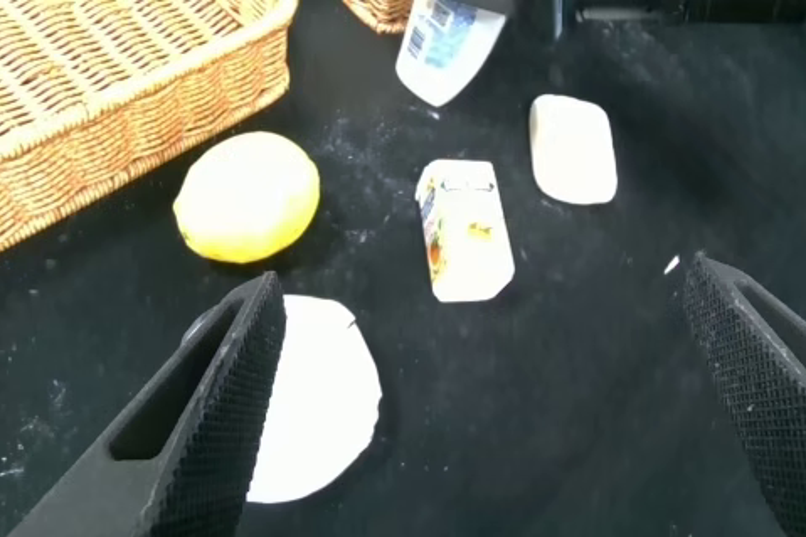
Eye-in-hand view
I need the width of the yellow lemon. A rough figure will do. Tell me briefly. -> About 8 centimetres across.
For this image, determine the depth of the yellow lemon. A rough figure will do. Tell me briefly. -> 28 centimetres.
